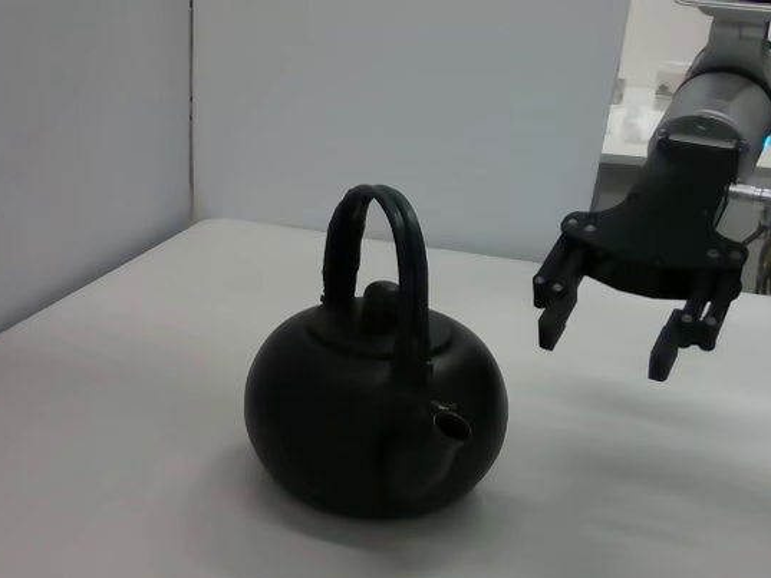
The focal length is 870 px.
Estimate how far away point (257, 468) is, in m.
0.47
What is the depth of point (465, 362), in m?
0.41
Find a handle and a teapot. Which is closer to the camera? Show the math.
Handle: at (346, 225), depth ≈ 44.1 cm
Teapot: at (375, 409), depth ≈ 39.0 cm
Comparison: 39.0 < 44.1
Closer: teapot
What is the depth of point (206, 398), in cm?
54.8
